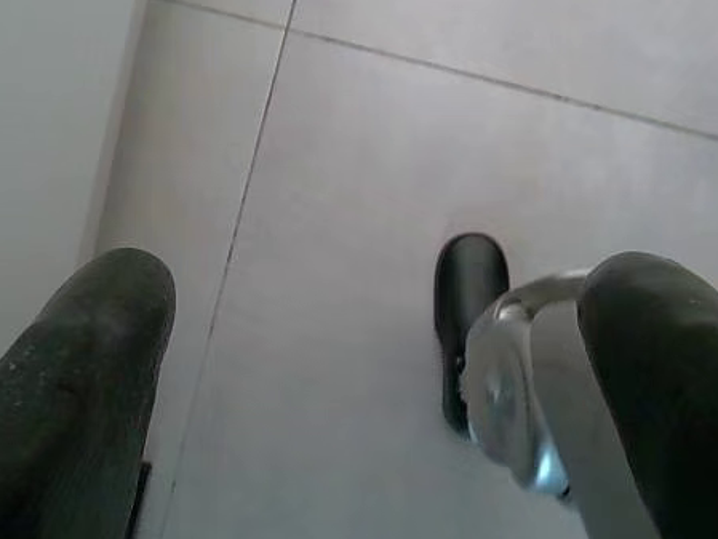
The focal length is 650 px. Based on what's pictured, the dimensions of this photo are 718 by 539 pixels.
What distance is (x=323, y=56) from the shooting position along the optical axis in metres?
0.619

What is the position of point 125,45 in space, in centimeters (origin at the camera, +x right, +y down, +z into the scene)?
(-20.1, -19.3, 55.0)

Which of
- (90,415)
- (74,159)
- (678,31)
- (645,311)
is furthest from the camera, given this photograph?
(678,31)

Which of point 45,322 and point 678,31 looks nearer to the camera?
point 45,322

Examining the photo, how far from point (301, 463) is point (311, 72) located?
0.383 meters

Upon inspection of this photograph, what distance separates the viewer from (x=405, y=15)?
2.008 ft

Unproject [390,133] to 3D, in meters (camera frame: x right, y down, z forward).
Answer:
(0.030, -0.129, 0.621)

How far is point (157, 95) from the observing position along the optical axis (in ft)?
2.074

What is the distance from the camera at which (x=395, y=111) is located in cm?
62.0

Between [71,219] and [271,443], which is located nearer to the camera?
[71,219]

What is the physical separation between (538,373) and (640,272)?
15.6 centimetres

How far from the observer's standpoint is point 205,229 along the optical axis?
2.104 ft

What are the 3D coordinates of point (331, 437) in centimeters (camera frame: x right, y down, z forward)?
(-2.7, 16.6, 64.7)

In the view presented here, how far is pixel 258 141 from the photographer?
2.070ft

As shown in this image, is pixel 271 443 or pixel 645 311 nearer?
pixel 645 311

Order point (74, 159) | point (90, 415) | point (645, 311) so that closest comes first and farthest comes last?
point (90, 415)
point (645, 311)
point (74, 159)

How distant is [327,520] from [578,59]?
506 mm

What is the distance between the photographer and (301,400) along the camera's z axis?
25.47 inches

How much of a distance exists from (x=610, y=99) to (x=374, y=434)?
1.267 feet

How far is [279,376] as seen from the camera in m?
0.647

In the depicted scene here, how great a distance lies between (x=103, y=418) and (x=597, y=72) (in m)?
0.623

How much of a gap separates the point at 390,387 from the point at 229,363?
163mm

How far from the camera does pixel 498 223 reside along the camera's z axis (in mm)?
622
